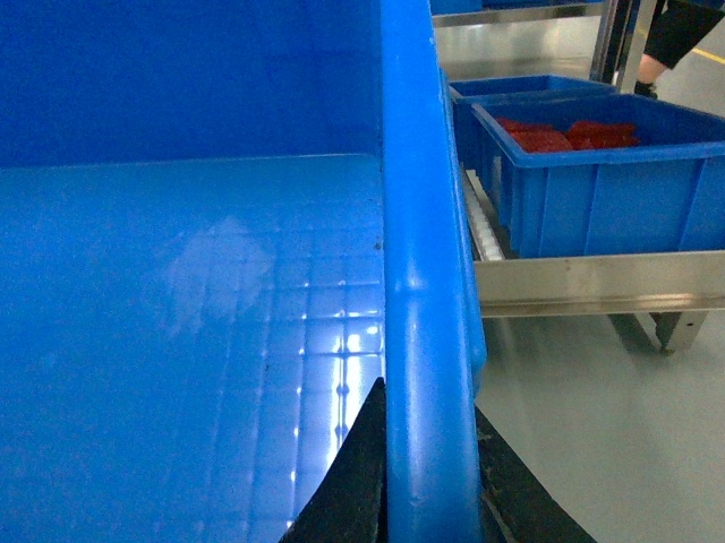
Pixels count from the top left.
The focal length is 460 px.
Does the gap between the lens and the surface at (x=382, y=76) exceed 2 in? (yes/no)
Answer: Yes
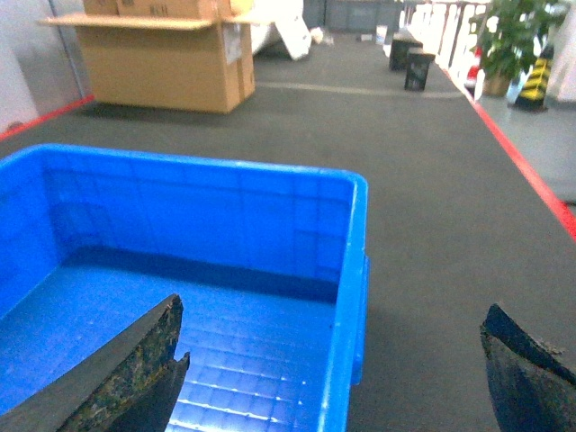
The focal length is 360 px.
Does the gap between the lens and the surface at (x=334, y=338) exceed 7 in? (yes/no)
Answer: Yes
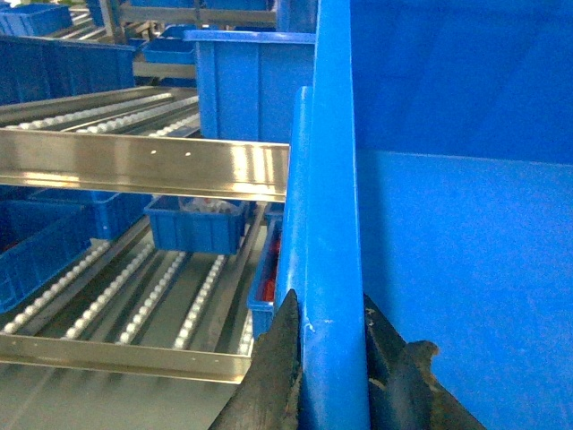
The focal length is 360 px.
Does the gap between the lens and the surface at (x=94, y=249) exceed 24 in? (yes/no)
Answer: Yes
